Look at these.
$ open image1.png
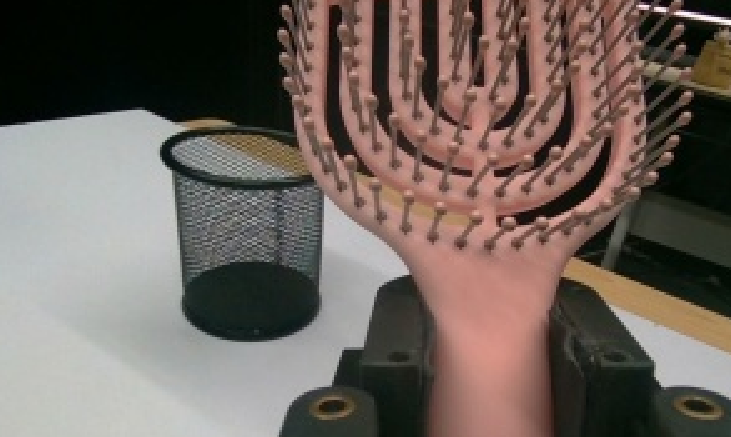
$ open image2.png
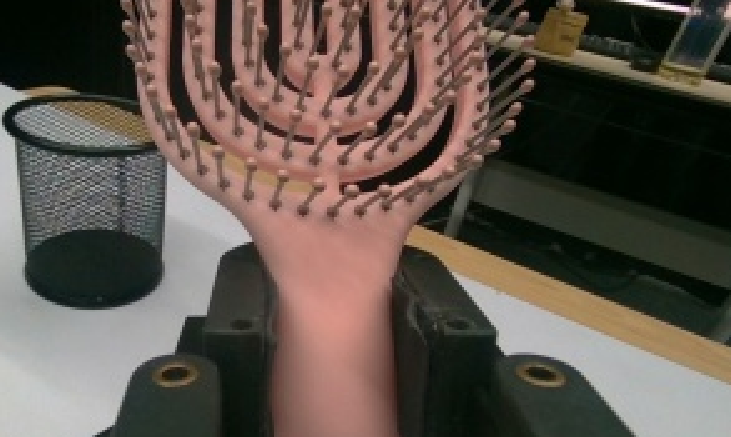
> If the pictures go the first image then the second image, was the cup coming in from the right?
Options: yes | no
yes
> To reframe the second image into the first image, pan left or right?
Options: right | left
left
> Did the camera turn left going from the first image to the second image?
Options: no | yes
no
